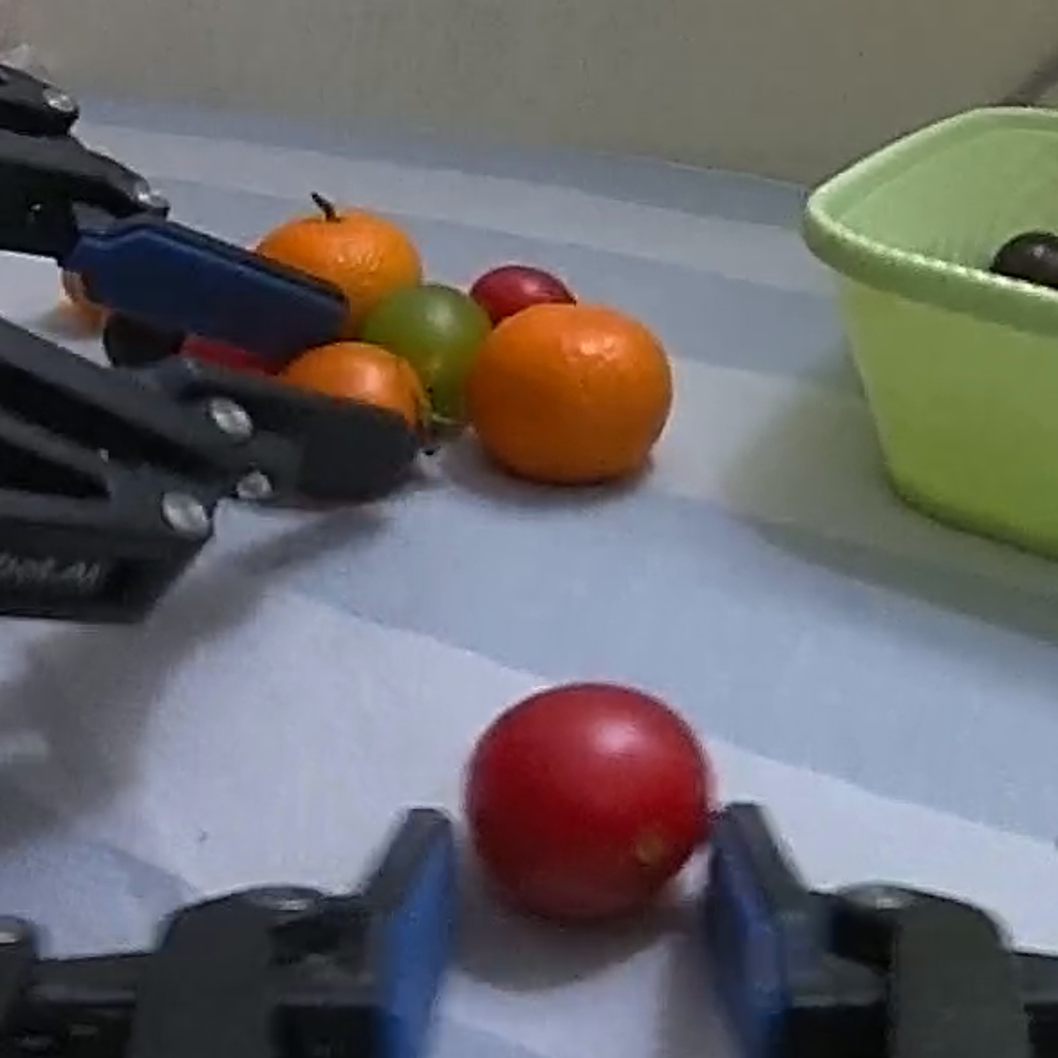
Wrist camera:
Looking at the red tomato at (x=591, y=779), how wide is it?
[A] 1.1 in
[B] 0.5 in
[A] 1.1 in
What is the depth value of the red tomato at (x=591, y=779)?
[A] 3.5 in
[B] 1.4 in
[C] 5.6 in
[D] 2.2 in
[C] 5.6 in
